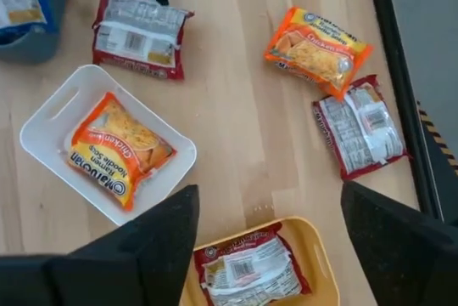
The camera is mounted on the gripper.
how far is the blue packet located at [5, 18] away from the gripper tips
Report lengths in millimetres.
439

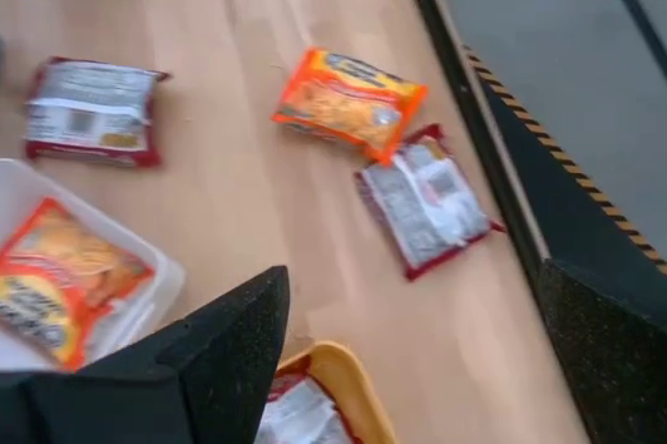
how far is the yellow bin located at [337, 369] away from the gripper tips
Report lengths in millimetres.
285

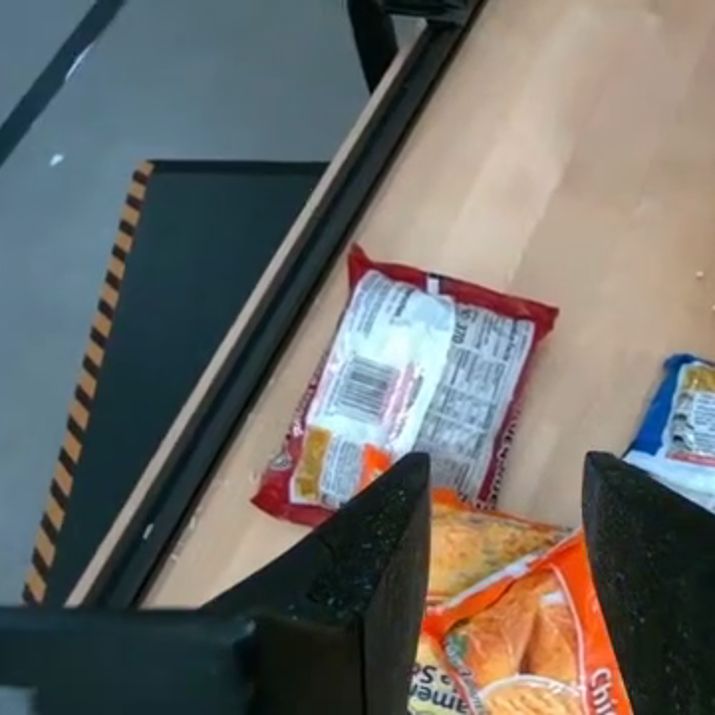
how far is the orange packet located at [521, 628] away from the gripper tips
Report lengths in millimetres.
163

